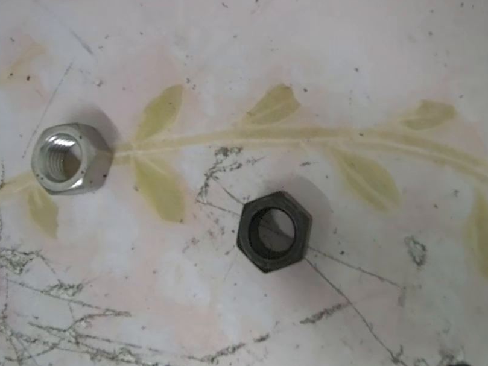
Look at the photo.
**Question:** Is it untrue that the black nut at pixel x=268, y=257 is not right of the silver nut at pixel x=70, y=152?
**Answer:** yes

**Question:** If the black nut at pixel x=268, y=257 were pushed straight away from the silver nut at pixel x=70, y=152, which way would it move from the camera's view, left or right?
**Answer:** right

**Question:** If this photo were flipped upside down, would the black nut at pixel x=268, y=257 appear below the silver nut at pixel x=70, y=152?
**Answer:** no

